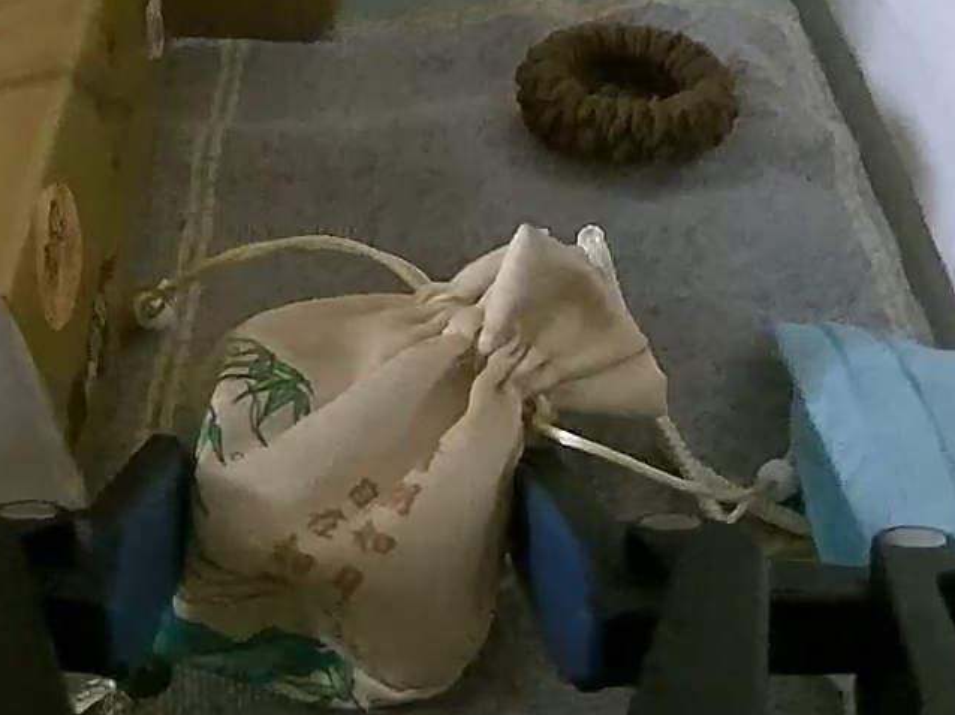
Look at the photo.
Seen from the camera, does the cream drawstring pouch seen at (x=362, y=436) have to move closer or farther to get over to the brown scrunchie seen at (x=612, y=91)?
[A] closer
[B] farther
B
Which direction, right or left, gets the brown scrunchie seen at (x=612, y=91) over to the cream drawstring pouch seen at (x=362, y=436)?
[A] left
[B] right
A
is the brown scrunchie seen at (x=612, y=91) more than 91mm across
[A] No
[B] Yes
A
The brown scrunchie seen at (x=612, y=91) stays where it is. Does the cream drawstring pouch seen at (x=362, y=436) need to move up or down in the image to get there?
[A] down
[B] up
B
